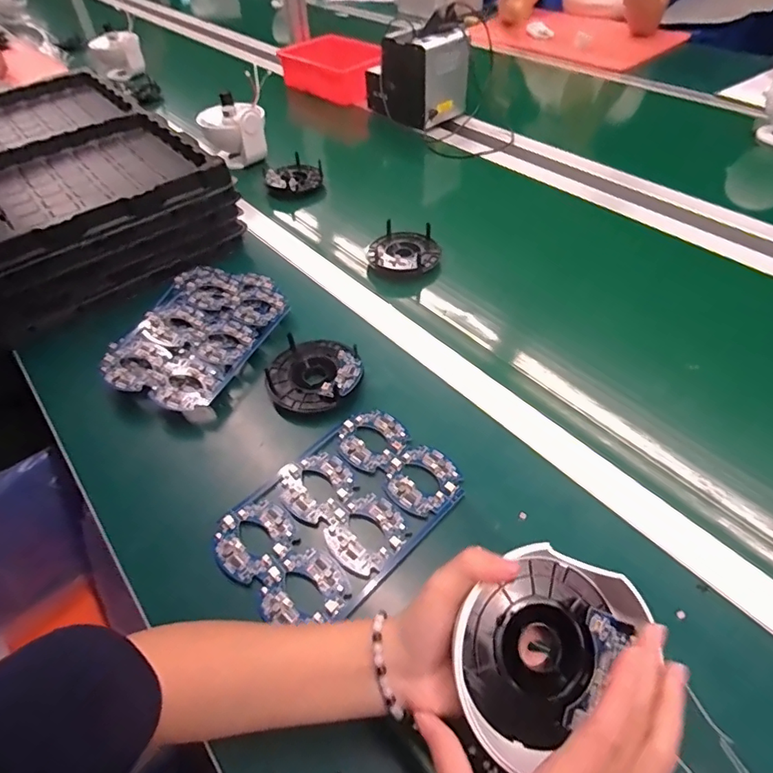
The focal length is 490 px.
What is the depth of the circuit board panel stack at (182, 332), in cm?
56.9
